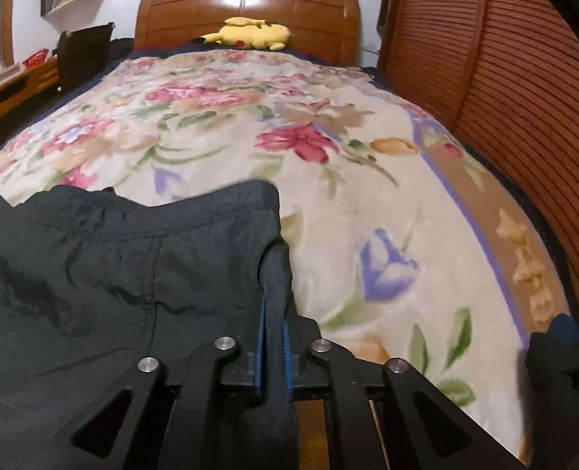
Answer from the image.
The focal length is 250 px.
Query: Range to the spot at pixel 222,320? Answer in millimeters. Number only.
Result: 165
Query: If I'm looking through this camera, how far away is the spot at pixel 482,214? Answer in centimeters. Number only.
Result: 27.9
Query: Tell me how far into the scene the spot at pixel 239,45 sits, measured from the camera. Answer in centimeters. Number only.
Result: 102.6
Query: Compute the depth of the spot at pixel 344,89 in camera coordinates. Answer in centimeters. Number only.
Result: 68.6
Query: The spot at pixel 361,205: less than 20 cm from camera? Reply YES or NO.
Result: NO
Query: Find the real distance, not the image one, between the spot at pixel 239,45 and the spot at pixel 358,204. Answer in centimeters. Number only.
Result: 126.5
